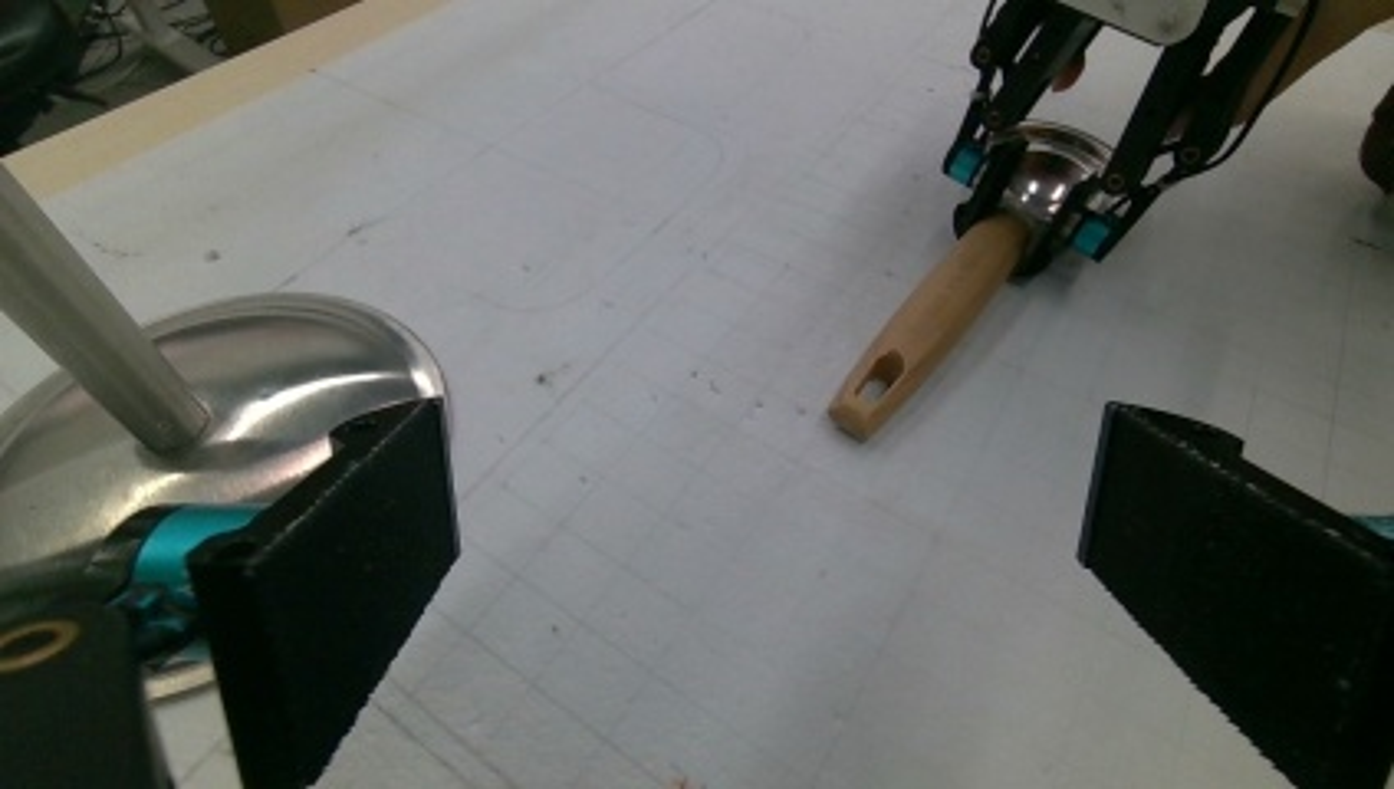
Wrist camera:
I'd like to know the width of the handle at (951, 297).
2.1cm
